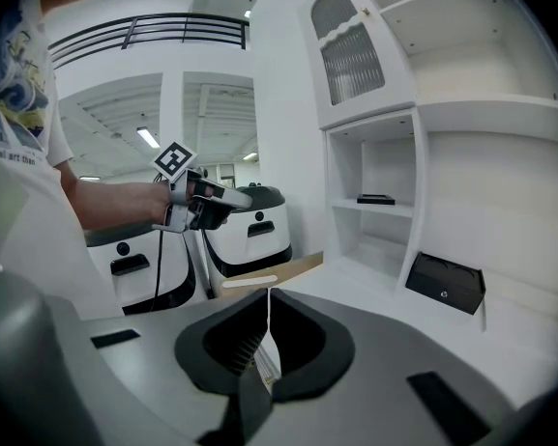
Question: What depth would a depth sensor at the camera report for the spot at pixel column 299, row 141 (centimetres)? Just the number.
Answer: 89.3

Question: In this image, which is closer: the spot at pixel column 362, row 295 or the spot at pixel column 339, row 265?
Answer: spot at pixel column 362, row 295

Question: Does the spot at pixel column 318, row 113 lie beyond 20 centimetres of the camera? (yes/no)
Answer: Yes.

Question: How far from the camera would you say the spot at pixel column 206, row 106 is (centimetres)? Just the number.
Answer: 181.2

Question: ok so the spot at pixel column 355, row 169 and the spot at pixel column 249, row 158, which one is further away from the camera in this shot
Answer: spot at pixel column 249, row 158

